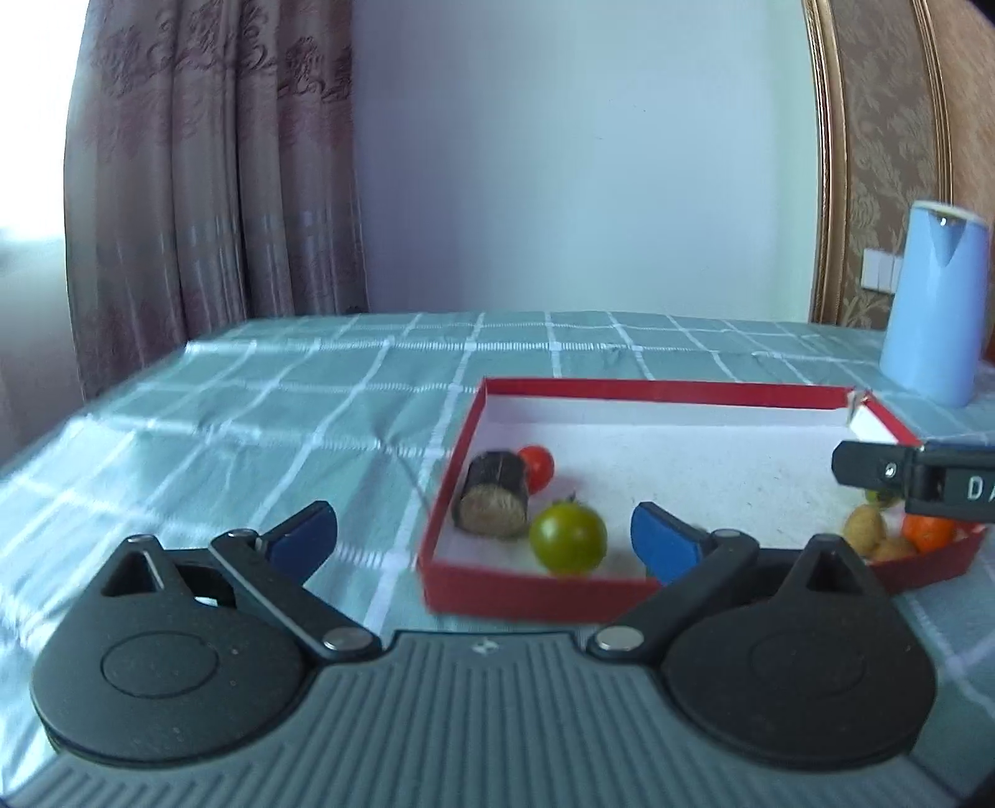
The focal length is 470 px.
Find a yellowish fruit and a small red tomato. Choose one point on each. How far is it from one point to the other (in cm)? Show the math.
Yellowish fruit: pixel (865, 531), depth ≈ 17.0 cm
Small red tomato: pixel (536, 459), depth ≈ 25.4 cm
Gap in the image plane ≈ 17.0 cm
Depth gap = 25.4 − 17.0 = 8.4 cm
Distance = √(gap in the image plane² + depth gap²) = √(17.0² + 8.4²) = 19.0 cm
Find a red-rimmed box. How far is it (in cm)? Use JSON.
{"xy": [720, 452], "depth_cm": 28.5}
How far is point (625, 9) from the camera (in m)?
0.805
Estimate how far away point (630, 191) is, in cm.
100.0
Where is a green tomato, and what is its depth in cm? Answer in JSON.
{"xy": [568, 537], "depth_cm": 18.7}
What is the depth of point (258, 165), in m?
0.840
